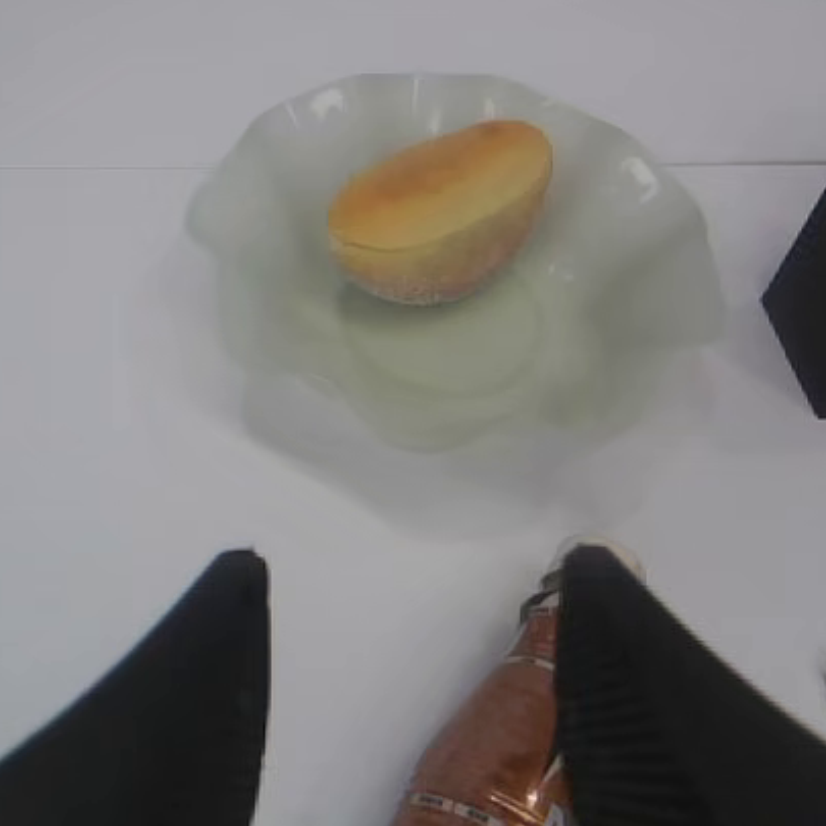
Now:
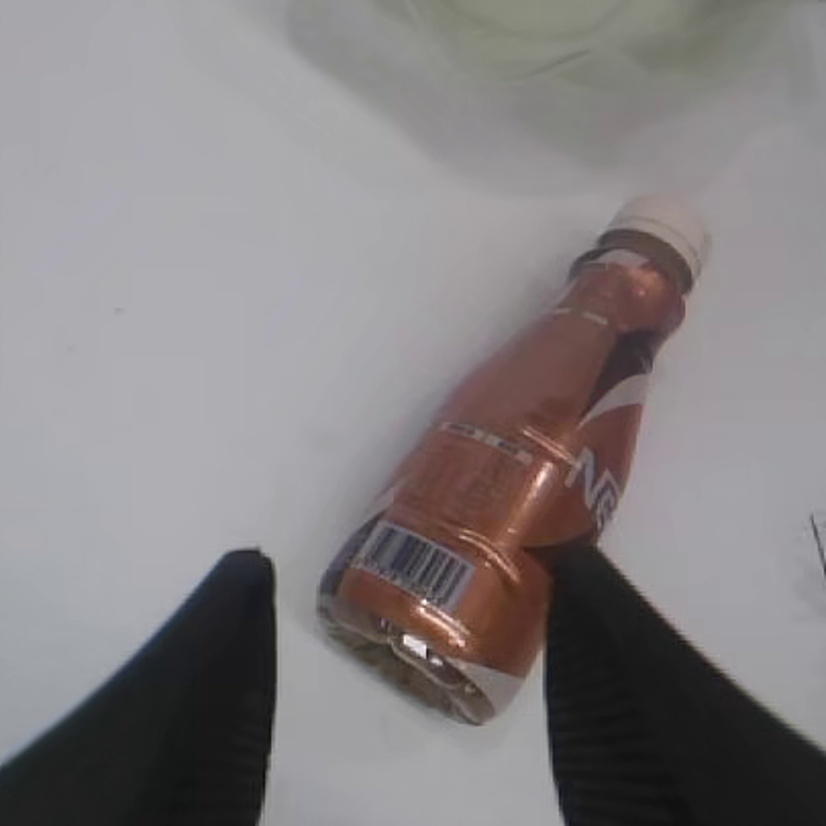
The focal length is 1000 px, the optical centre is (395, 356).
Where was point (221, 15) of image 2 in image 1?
[183, 416]
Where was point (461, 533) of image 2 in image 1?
out of view
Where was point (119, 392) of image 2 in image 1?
hidden
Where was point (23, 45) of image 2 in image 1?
[8, 471]
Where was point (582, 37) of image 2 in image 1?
[503, 390]
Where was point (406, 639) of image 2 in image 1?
out of view
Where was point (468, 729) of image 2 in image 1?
out of view
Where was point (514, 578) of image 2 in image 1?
out of view
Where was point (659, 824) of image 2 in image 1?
on the gripper
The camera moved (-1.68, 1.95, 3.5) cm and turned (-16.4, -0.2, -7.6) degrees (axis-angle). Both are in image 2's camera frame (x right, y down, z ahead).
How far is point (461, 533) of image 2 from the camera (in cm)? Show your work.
Match in image 1: out of view, so can't triangulate
Depth by eye ≈ 24.3 cm
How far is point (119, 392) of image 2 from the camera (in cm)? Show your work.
Match in image 1: hidden, so can't triangulate
Depth by eye ≈ 30.2 cm
